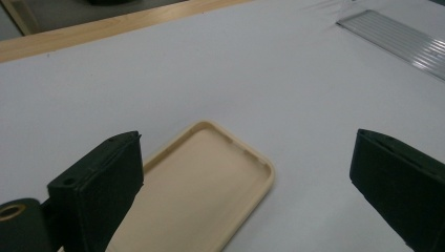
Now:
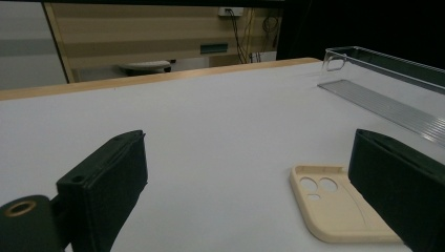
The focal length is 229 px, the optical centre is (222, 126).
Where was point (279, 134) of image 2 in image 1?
[295, 117]
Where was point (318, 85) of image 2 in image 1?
[337, 23]
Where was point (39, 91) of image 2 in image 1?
out of view
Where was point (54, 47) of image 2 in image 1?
out of view
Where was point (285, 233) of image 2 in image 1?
out of view
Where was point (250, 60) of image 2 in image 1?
out of view
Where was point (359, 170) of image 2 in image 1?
on the gripper
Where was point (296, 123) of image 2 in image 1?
[315, 93]
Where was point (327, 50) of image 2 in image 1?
out of view
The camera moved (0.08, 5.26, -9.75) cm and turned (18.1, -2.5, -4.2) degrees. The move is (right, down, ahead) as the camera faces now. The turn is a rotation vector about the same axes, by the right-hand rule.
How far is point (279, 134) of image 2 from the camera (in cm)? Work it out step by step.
Match in image 1: (295, 117)
Lens distortion: small
Corrected for the turn = (295, 117) rotated by (-18.1, 2.5, 4.2) degrees = (307, 198)
Shift in y = 198 - 134 = 64 px
Pixels from centre = 198 - 126 = 72 px
Depth = (focal length * move down - pixels from centre * move ahead) / shift = (229 * 5.26 - 72 * (-9.75)) / 64 = (1204.54 - (-702)) / 64 = 1906.54 / 64 = 29.8 cm
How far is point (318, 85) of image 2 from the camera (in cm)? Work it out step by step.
Match in image 1: (337, 23)
Lens distortion: small
Corrected for the turn = (337, 23) rotated by (-18.1, 2.5, 4.2) degrees = (344, 108)
Shift in x = 344 - 318 = 26 px
Pixels from centre = 344 - 222 = 122 px
Depth = (focal length * move right - pixels from centre * move ahead) / shift = (229 * 0.08 - 122 * (-9.75)) / 26 = (18.32 - (-1189.5)) / 26 = 1207.82 / 26 = 46.5 cm
